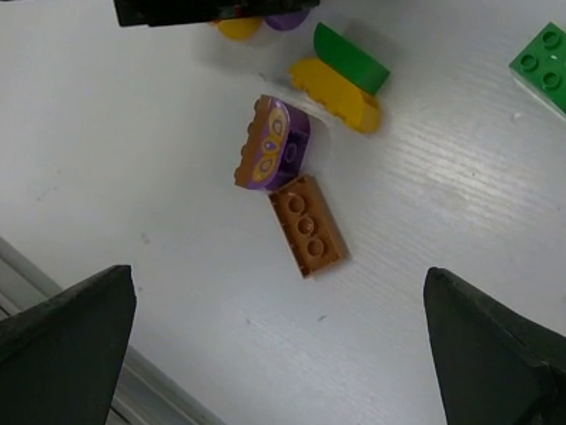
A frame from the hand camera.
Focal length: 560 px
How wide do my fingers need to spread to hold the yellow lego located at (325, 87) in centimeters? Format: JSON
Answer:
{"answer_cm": 2.2}
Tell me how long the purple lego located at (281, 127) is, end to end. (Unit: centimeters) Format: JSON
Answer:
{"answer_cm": 5.7}
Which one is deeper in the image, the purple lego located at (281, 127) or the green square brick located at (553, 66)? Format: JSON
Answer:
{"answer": "purple lego"}
